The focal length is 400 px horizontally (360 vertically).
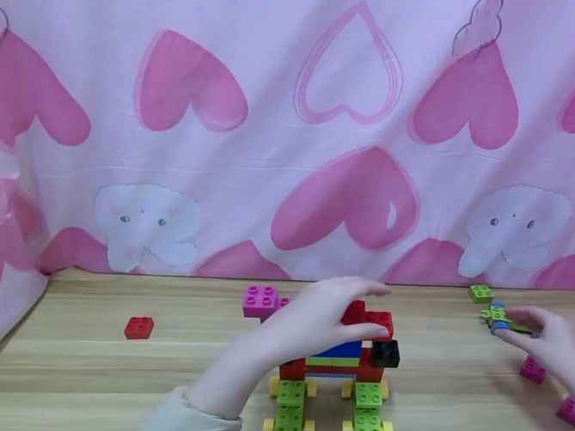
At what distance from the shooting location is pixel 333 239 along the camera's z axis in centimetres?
67.8

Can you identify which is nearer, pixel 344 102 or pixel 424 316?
pixel 344 102

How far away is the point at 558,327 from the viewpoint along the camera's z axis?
0.43 metres

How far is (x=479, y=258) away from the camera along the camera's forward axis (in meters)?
0.67

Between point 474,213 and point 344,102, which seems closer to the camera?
point 344,102

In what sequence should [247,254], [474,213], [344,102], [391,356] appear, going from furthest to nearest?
[247,254]
[474,213]
[344,102]
[391,356]

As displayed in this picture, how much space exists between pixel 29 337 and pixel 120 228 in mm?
214

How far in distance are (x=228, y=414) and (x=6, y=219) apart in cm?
44.7

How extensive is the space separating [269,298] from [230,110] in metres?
0.31

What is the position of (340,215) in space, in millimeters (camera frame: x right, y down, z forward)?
(87, 0, 654)

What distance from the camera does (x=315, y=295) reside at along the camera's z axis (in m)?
0.35

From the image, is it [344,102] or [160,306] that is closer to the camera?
[344,102]

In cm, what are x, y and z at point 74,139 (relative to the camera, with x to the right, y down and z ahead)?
(-29.3, -11.5, 61.6)

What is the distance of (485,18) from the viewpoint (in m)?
0.49

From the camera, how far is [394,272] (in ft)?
2.25

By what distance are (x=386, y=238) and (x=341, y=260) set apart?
0.09 m

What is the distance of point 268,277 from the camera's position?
0.72 metres

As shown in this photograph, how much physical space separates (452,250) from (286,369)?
1.210 ft

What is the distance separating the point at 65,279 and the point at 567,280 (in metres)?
0.91

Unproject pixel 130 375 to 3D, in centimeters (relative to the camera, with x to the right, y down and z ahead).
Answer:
(-21.5, 24.6, 56.7)

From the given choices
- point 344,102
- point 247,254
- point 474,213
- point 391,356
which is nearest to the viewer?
point 391,356

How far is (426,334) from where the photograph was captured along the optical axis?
23.91 inches

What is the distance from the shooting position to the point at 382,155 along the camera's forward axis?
1.948 feet
